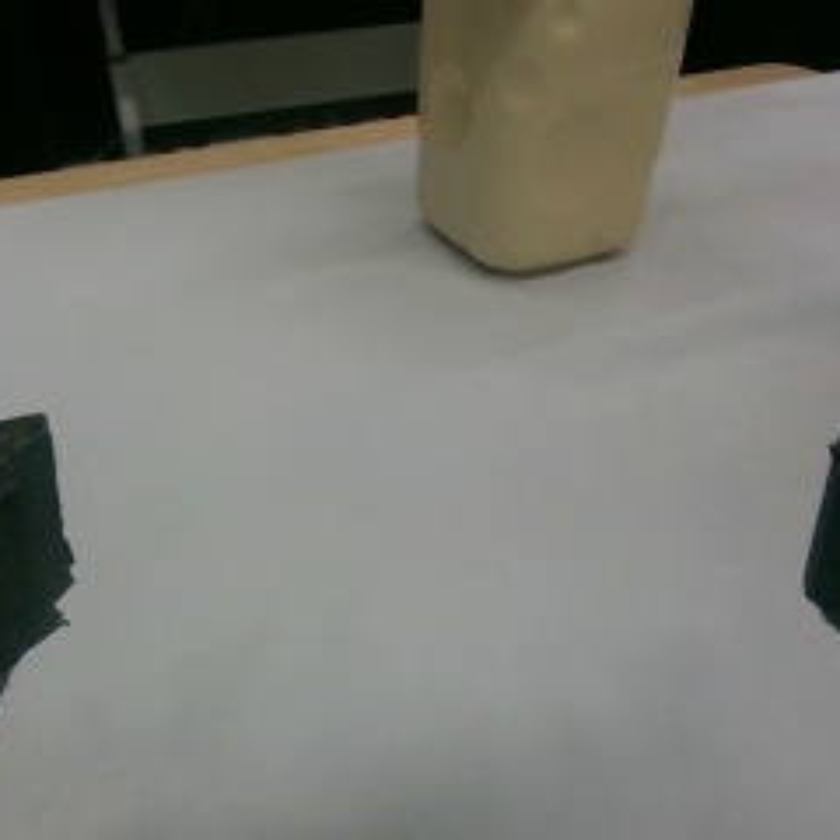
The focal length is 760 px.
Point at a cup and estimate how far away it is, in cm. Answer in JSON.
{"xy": [551, 120], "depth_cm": 27.7}
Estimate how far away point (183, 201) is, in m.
0.390
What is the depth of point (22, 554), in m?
0.078
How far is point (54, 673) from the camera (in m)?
0.177
